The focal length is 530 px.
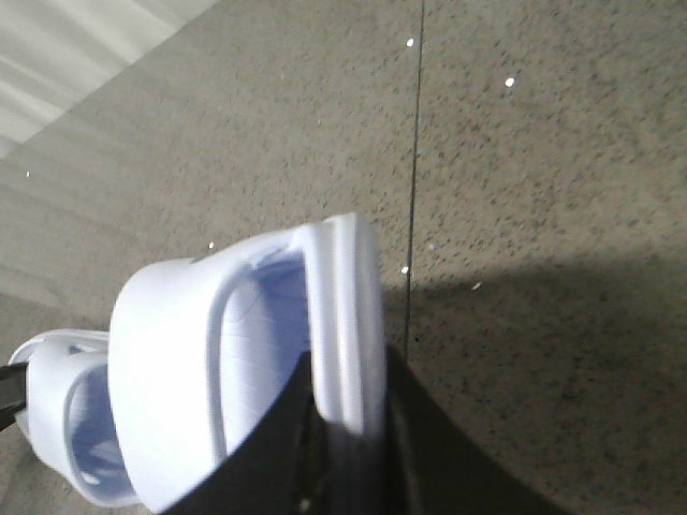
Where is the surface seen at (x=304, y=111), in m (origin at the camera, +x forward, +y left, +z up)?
(0.456, 0.031, 0.116)

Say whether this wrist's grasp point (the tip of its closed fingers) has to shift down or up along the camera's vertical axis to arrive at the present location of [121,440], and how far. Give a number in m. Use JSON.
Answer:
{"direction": "down", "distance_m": 0.033}

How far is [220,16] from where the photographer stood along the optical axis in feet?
2.154

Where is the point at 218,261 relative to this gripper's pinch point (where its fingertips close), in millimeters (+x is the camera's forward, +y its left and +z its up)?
(49, 41, 27)

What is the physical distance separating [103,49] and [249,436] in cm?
85.2

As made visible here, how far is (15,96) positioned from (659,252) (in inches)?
39.88

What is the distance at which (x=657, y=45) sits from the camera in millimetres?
271

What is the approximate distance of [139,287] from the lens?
0.623 feet

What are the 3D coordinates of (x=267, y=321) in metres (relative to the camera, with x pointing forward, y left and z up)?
(0.162, 0.022, -0.023)

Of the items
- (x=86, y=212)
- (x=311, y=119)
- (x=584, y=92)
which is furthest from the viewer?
(x=86, y=212)

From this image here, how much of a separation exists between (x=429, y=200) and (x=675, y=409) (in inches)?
6.61

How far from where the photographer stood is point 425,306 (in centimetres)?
29.7

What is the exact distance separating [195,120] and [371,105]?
265 mm

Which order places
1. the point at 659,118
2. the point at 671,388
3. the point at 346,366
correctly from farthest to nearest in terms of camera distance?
the point at 659,118 > the point at 671,388 > the point at 346,366

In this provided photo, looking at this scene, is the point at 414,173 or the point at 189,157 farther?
the point at 189,157

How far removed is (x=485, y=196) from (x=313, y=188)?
14.7cm

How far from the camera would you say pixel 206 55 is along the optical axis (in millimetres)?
639

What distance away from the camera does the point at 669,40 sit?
0.268 m

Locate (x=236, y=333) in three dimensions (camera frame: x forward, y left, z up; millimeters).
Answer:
(160, 31, -27)

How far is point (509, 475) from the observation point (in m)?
0.068

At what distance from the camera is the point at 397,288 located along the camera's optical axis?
31.4cm

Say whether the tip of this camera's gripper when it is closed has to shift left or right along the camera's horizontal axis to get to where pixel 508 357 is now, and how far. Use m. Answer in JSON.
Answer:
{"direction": "right", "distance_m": 0.078}

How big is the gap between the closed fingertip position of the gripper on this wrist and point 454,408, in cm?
16.3

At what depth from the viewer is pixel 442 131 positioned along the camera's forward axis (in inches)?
13.47

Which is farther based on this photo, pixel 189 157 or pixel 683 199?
pixel 189 157

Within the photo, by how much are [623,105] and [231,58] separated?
1.439 ft
